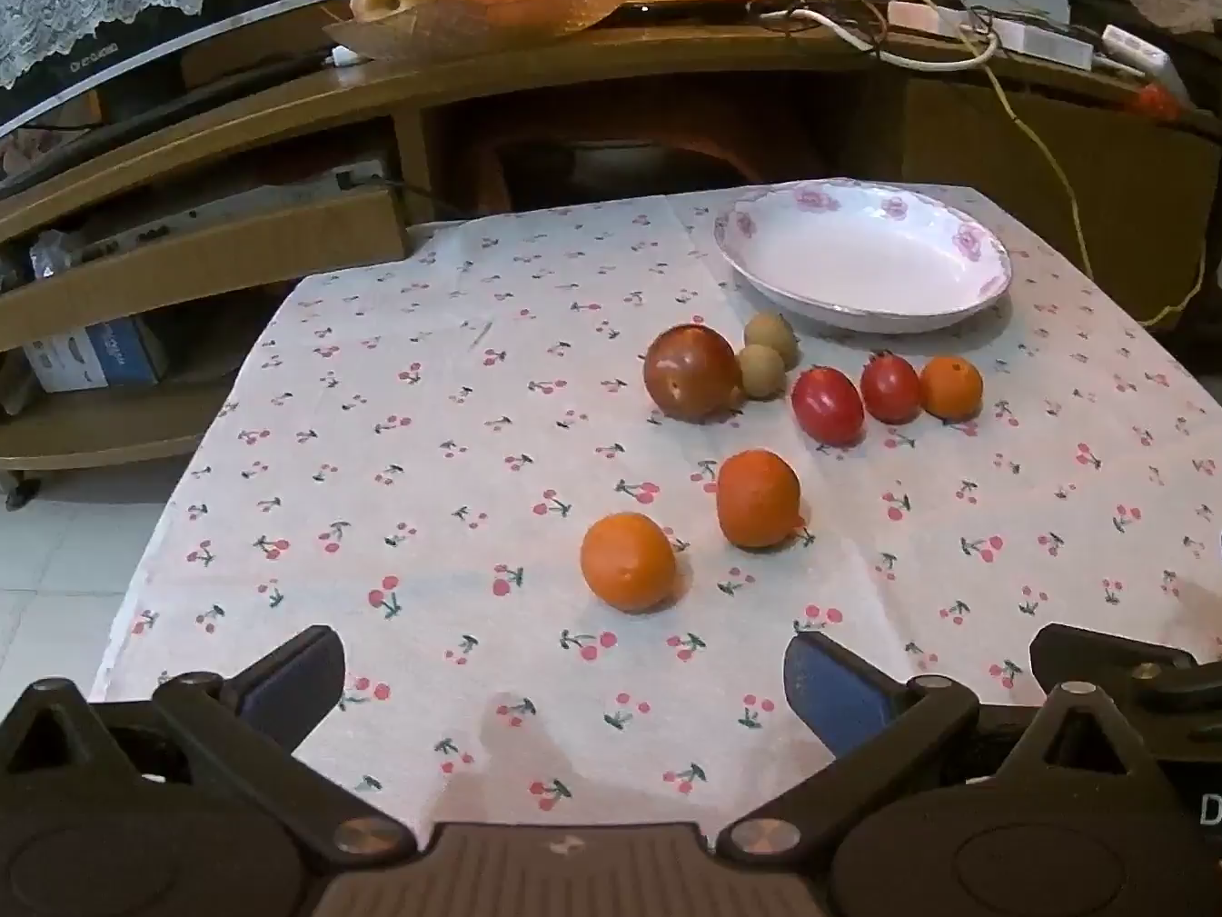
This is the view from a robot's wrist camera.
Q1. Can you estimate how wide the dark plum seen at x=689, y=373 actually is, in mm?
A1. 44 mm

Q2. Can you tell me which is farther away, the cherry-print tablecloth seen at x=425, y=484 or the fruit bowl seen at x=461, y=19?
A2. the fruit bowl

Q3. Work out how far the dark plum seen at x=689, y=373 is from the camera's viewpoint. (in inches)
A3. 11.4 in

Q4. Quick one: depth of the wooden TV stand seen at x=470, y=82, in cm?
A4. 41.6 cm

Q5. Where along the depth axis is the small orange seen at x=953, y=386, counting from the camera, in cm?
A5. 27.2 cm

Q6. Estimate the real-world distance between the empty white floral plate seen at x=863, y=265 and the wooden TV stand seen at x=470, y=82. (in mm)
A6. 295 mm

